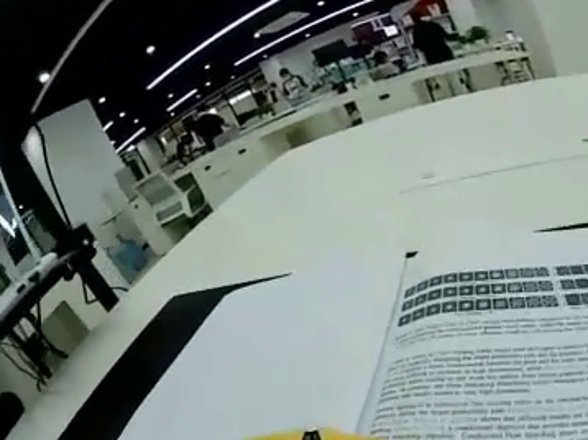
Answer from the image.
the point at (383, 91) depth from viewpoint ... 2.099 metres.
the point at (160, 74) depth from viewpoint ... 5.236 metres.
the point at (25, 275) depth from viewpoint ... 0.357 metres.
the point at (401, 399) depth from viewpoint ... 0.131 metres.
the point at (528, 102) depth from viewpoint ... 0.523 metres.
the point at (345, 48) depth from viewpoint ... 5.155 metres.
